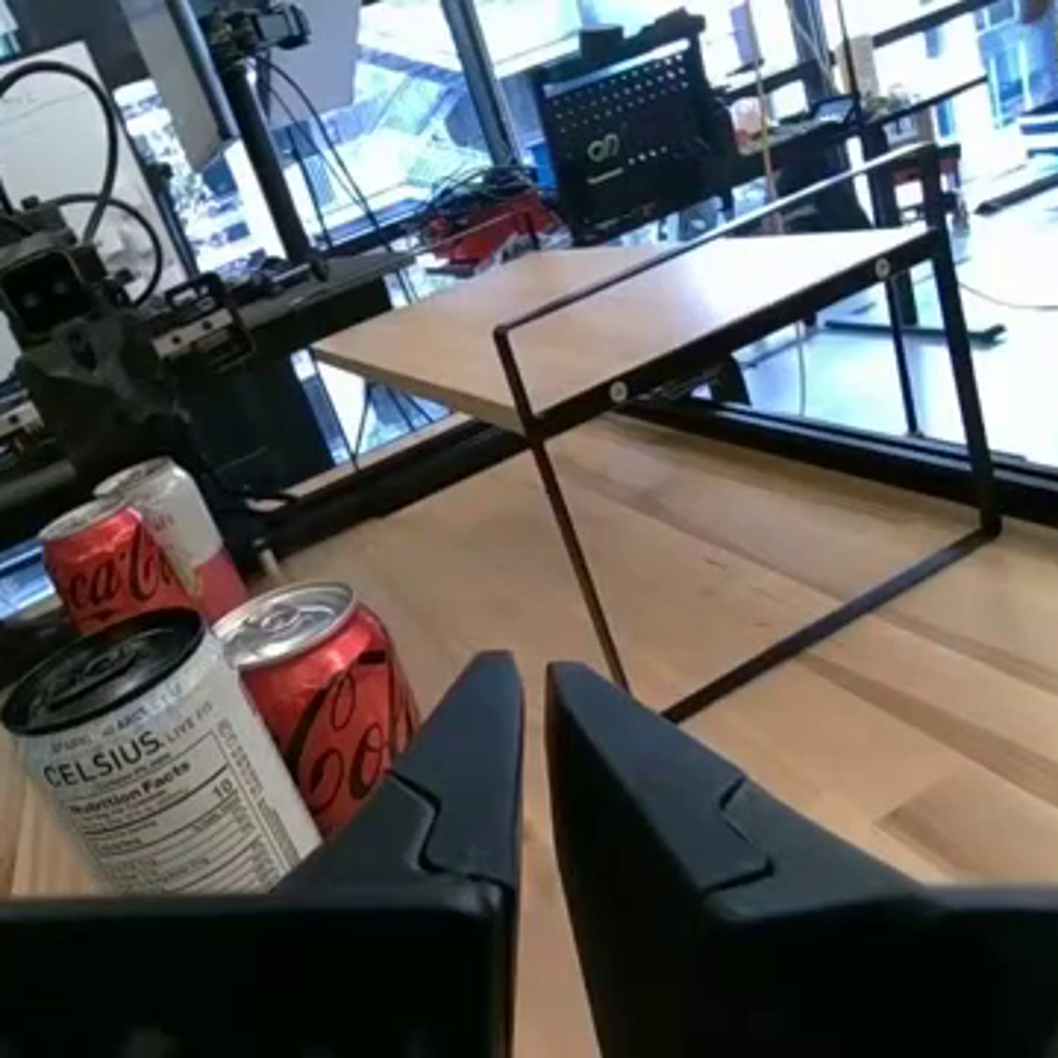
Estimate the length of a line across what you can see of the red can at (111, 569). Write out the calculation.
Real size ≈ 6.3 cm
Opposite edges: (59, 596), (159, 546)
Apparent size = √((159 - 59)² + (596 - 546)²) = 112 px
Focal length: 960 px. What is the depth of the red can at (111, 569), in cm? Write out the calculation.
Depth = focal length × real size / apparent size = 960 × 6.3 / 112 = 54.0 cm
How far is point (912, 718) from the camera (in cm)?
35.3
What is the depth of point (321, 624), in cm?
30.1
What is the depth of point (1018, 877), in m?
0.279
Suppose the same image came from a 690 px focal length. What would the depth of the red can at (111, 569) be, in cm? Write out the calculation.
Depth = focal length × real size / apparent size = 690 × 6.3 / 112 = 38.8 cm
